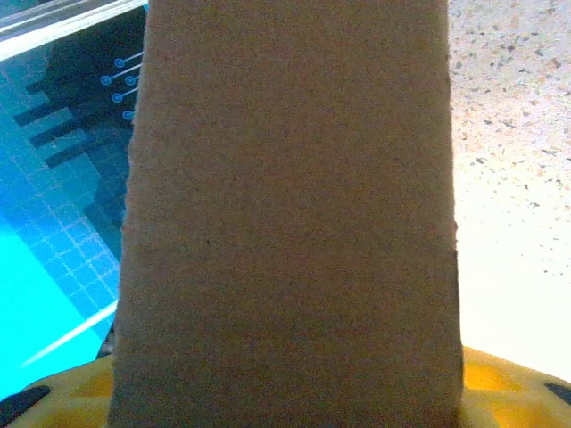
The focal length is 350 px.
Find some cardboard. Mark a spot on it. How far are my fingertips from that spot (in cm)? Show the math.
Where the fingertips would meet: at (292, 347), depth ≈ 9.3 cm
Cardboard: at (285, 224), depth ≈ 5.7 cm
Ahead = object depth - fingertip depth = 5.7 - 9.3 = -3.6 cm
Right of the fingertips ≈ -0.2 cm
Down from the fingertips ≈ -3.4 cm
Straight-line distance = √(ahead² + right² + down²) = √((-3.6)² + (-0.2)² + (-3.4)²) = 5.0 cm
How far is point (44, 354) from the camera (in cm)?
64.5
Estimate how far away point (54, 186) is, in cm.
64.0
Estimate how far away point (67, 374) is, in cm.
6.7
